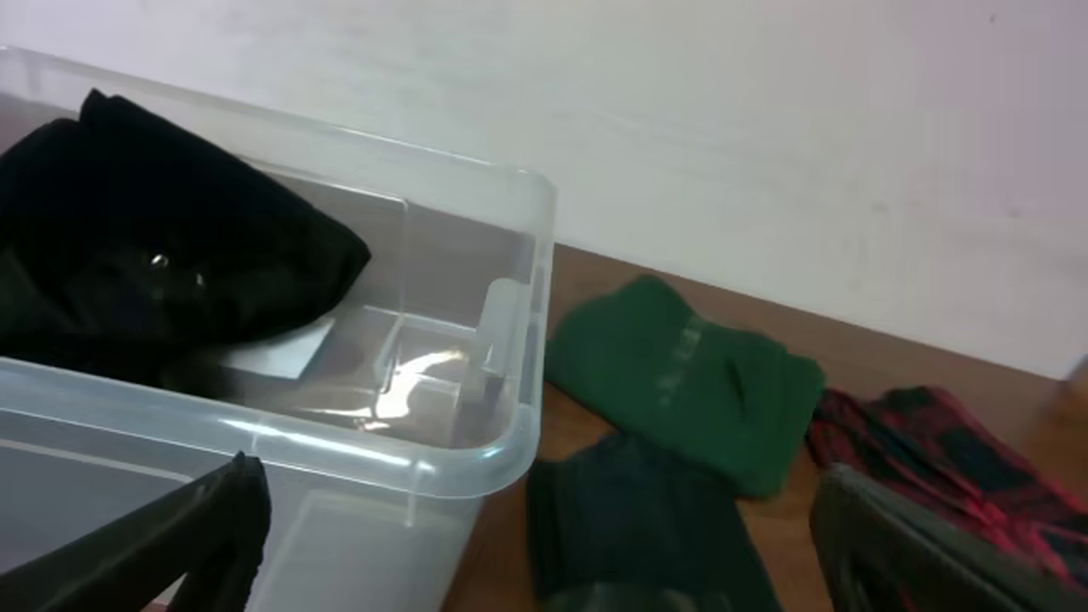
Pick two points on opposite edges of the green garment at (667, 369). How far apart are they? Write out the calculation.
Physical size ≈ 17.5 cm
Endpoints: (567, 316), (801, 441)
Apparent size = √((801 − 567)² + (441 − 316)²) = 265 px
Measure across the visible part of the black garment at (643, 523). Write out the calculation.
Physical size ≈ 10.9 cm
Endpoints: (529, 523), (743, 523)
Apparent size = 743 − 529 = 214 px
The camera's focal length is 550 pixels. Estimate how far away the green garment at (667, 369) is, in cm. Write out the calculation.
Depth = focal length × physical size ÷ apparent size = 550 × 17.5 ÷ 265 = 36.3 cm
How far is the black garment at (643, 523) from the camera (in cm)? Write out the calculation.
Depth = focal length × physical size ÷ apparent size = 550 × 10.9 ÷ 214 = 28.0 cm
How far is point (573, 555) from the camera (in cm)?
24.6
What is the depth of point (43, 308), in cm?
27.5
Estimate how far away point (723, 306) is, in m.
0.575
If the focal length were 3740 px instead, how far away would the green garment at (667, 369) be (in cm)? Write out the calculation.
Depth = focal length × physical size ÷ apparent size = 3740 × 17.5 ÷ 265 = 247.0 cm
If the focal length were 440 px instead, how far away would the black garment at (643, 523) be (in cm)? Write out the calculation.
Depth = focal length × physical size ÷ apparent size = 440 × 10.9 ÷ 214 = 22.4 cm
